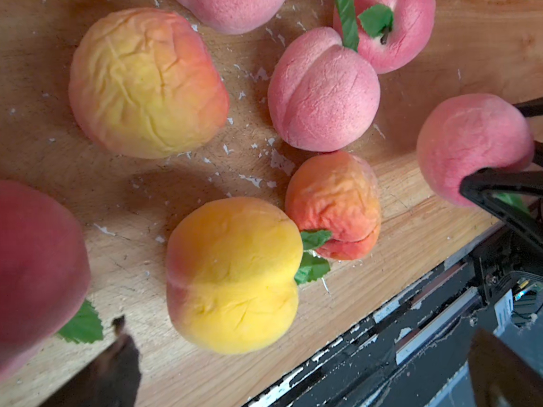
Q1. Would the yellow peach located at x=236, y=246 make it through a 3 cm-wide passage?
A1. no

